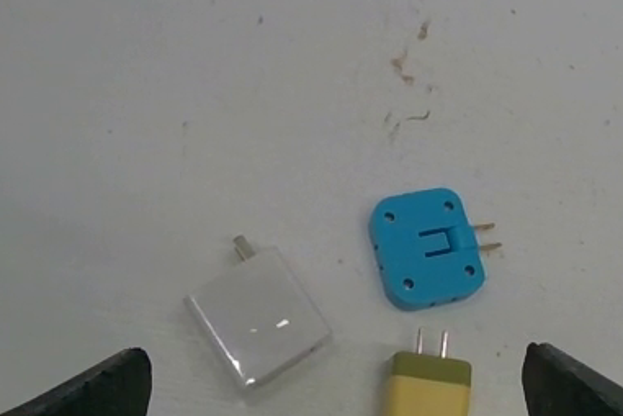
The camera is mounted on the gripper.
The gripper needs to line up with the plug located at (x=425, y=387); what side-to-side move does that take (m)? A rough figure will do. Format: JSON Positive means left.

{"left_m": -0.03}

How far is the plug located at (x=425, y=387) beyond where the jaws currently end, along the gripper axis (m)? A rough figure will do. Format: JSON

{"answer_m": 0.08}

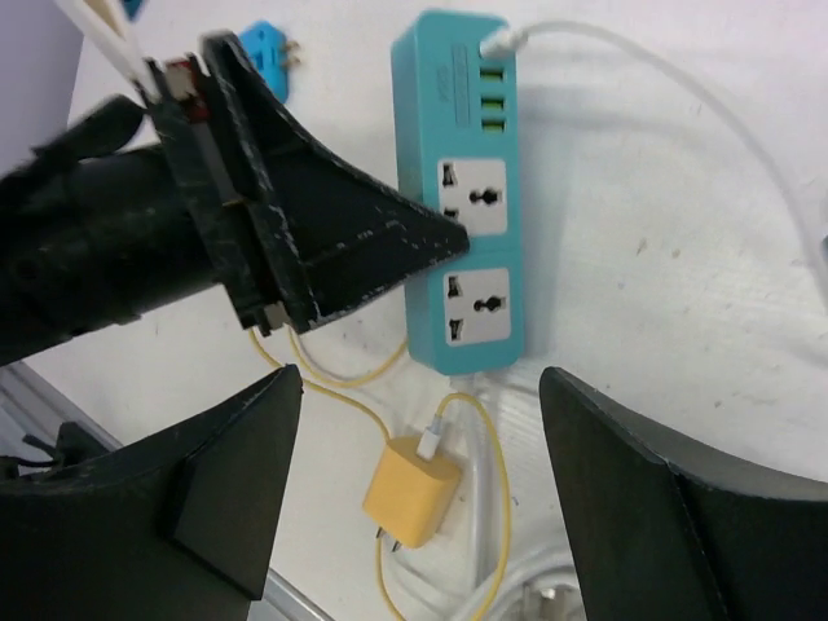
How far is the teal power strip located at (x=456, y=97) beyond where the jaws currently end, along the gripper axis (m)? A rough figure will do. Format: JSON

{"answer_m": 0.11}

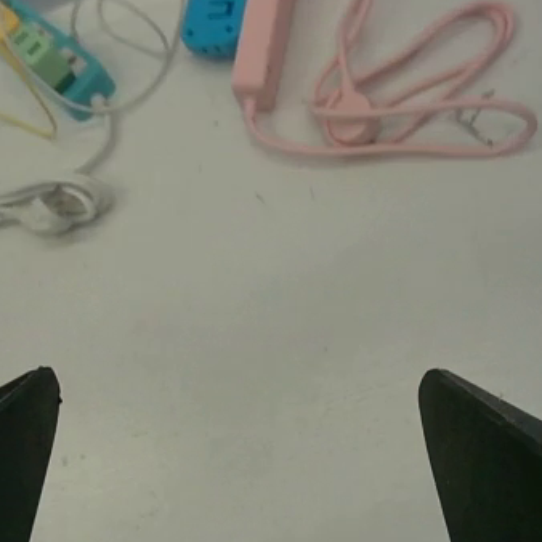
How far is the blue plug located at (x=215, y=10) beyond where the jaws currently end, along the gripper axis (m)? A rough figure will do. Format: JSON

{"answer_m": 0.43}

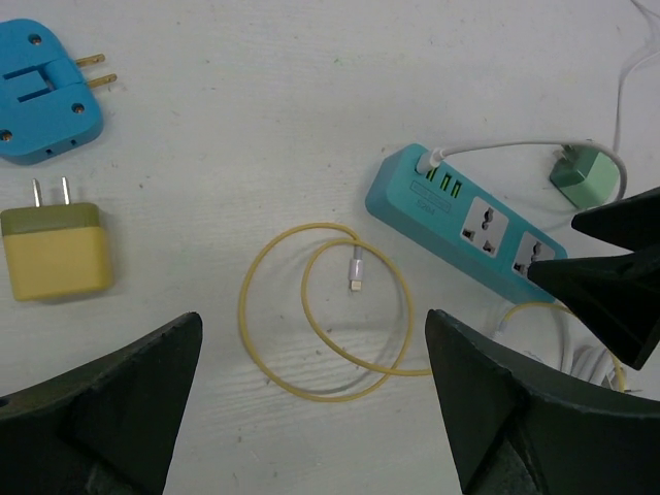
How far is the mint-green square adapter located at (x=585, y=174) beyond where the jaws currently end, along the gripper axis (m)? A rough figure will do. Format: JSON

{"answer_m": 0.18}

